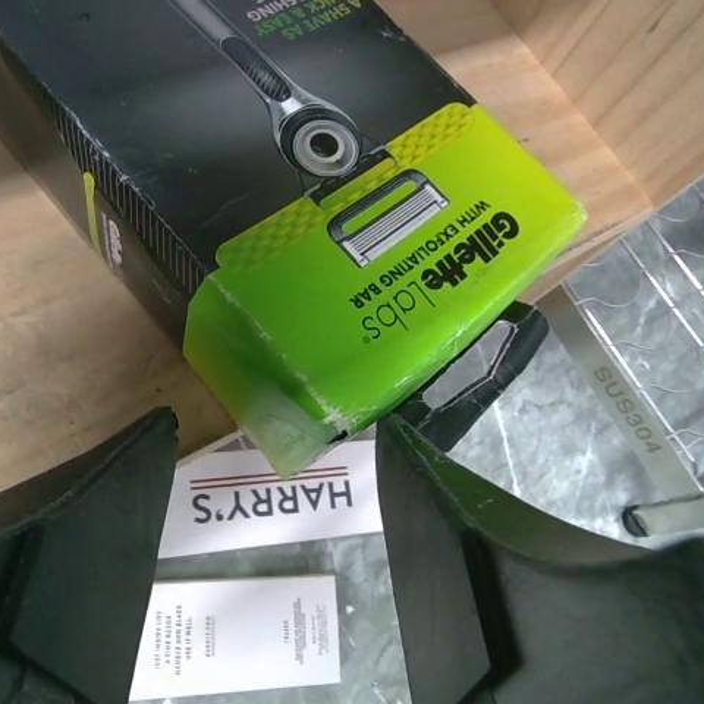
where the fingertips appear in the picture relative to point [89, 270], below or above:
below
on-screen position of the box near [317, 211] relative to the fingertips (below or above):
above
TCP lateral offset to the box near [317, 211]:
right by 0.4 in
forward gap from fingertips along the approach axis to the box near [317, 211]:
1.2 in
